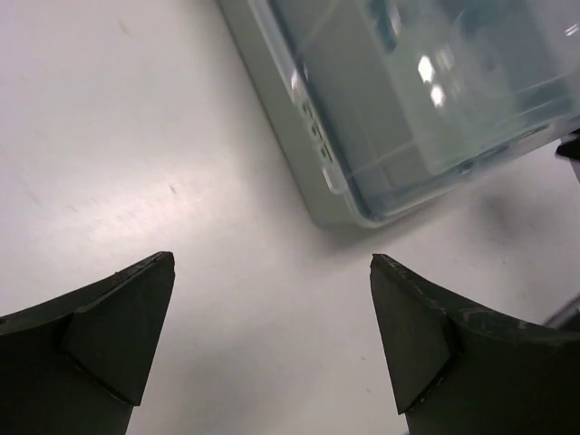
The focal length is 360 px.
is the camera less than 22 centimeters away from the spot at (85, 54)
(Y/N) N
Does the spot at (182, 178) sit beyond the 20 centimeters mark from the camera? (Y/N) Y
In this picture, how far from the camera is the spot at (14, 307) in centimetres? Just the number. 29.9
Does the spot at (341, 282) sit beyond the 17 centimeters mark from the camera? (Y/N) Y
Distance of the spot at (196, 353) from camera < 74 centimeters? (Y/N) Y
Need depth of the spot at (185, 133) from the camera. Report lengths in centimetres. Just the number. 37.2
Tell me how far into the scene the spot at (188, 237) sits, measured from the camera. Report lengths in centimetres. Just the number. 35.7
